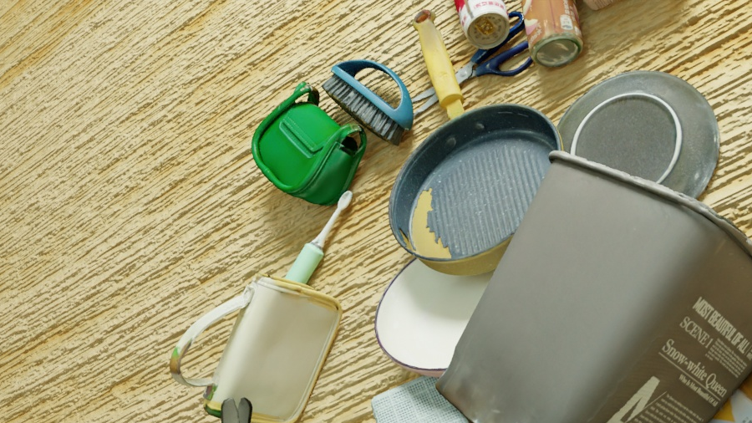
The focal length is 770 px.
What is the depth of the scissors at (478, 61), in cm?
88.8
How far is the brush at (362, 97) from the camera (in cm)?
91.7
